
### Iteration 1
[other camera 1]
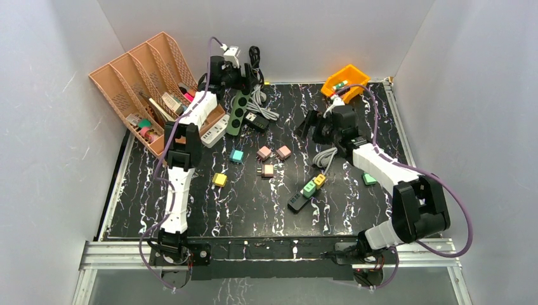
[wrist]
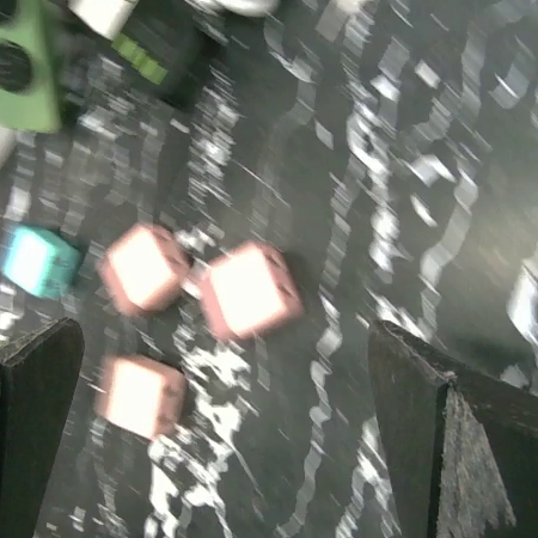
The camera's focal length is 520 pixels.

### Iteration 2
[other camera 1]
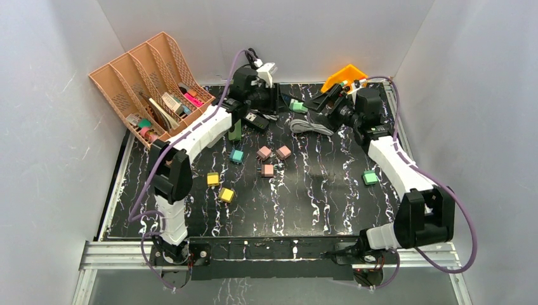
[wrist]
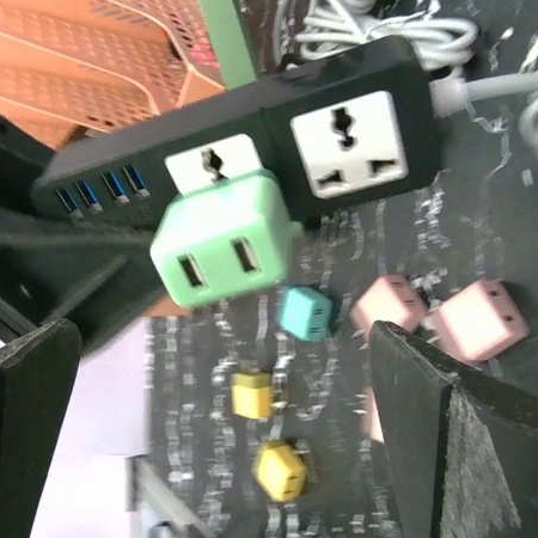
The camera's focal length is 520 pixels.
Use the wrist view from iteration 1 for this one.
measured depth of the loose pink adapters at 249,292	274 millimetres.
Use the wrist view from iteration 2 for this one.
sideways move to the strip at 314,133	Right 32 millimetres.
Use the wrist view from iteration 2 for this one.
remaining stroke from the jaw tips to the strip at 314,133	71 millimetres.
